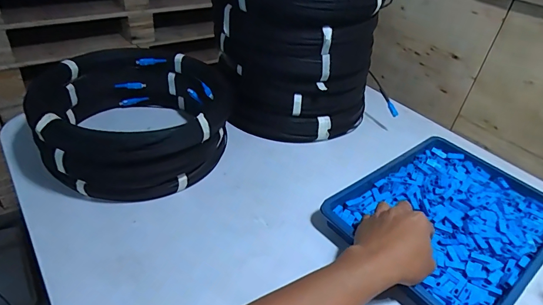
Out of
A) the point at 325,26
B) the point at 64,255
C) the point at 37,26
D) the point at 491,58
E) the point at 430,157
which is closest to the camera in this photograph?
the point at 64,255

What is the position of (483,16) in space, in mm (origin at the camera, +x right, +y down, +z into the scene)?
(435, -279, 761)

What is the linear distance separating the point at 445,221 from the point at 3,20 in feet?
3.891

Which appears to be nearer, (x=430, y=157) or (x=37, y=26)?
(x=430, y=157)

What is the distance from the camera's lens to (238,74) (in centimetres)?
65.5

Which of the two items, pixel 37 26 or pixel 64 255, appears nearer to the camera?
pixel 64 255

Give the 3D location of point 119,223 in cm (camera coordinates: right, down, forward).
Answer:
(-20.3, 9.4, 47.8)

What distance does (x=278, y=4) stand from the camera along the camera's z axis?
552 mm

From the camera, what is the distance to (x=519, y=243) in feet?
1.662

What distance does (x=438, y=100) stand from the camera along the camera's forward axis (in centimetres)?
87.2

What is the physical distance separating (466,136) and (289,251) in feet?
1.899

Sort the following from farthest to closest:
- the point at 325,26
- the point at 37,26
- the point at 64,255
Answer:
the point at 37,26 → the point at 325,26 → the point at 64,255

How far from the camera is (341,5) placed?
0.547m

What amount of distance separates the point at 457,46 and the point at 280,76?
0.450 m

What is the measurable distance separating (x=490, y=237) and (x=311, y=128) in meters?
0.318

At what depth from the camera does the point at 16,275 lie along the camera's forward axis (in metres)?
1.099

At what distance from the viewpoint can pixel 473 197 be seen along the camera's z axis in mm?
567

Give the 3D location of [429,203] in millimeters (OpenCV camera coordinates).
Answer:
(240, 77, 561)

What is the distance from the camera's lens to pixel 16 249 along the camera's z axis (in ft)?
3.819

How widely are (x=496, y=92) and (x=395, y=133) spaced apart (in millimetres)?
252

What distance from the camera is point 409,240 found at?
407 mm

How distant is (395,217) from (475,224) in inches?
6.89

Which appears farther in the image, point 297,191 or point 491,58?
point 491,58
